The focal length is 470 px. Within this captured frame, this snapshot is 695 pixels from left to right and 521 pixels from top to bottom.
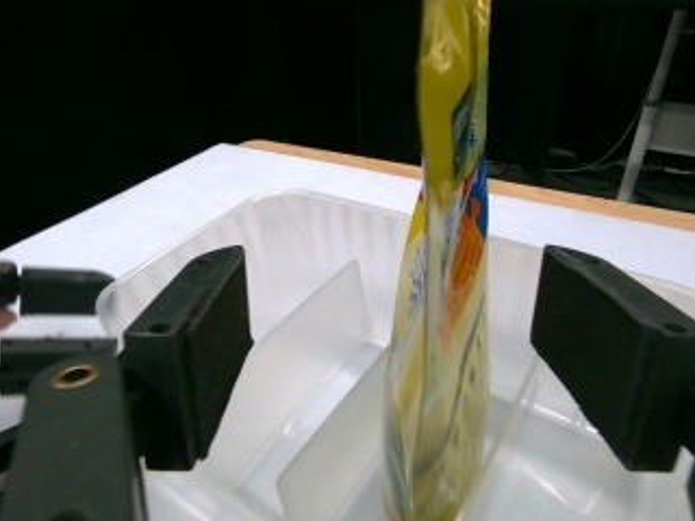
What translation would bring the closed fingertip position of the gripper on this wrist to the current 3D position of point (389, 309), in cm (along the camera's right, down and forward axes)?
(1.4, 2.1, 15.5)

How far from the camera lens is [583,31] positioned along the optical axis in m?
1.664

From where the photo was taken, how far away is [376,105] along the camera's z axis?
1480 millimetres

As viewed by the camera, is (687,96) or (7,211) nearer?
(7,211)

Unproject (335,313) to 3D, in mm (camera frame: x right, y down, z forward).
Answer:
(-6, 29, 256)

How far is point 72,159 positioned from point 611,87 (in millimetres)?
1749

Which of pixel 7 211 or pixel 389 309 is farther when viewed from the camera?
pixel 7 211

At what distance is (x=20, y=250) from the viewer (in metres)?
0.424

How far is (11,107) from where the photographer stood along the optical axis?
3.173 feet

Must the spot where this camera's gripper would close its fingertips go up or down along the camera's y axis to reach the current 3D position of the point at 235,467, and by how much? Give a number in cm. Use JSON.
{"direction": "down", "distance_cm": 9.1}

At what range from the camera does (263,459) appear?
9.19 inches

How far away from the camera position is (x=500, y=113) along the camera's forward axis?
1739 millimetres

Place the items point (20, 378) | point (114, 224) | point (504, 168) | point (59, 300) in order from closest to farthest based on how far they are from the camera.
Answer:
1. point (20, 378)
2. point (59, 300)
3. point (114, 224)
4. point (504, 168)

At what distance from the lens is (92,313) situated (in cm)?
23.5

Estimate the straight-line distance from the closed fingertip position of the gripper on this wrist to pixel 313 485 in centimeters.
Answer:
10.4

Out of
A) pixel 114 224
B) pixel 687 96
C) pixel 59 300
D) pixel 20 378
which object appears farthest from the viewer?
pixel 687 96

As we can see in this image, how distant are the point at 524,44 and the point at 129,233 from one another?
4.943 feet

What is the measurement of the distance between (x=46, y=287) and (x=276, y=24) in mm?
1372

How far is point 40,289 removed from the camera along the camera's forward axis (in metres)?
0.220

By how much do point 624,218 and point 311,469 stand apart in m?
0.375

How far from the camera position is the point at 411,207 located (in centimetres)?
42.8

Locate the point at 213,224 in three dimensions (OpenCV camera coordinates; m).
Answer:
(-0.072, -0.019, 0.255)

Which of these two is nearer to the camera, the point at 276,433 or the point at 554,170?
the point at 276,433

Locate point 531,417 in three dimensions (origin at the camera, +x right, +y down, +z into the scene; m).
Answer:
(0.094, 0.081, 0.241)

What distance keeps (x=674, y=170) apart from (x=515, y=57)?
2.631 ft

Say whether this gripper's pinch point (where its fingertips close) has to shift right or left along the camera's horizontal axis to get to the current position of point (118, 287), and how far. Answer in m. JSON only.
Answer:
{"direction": "left", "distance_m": 0.114}

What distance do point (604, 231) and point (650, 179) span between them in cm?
171.9
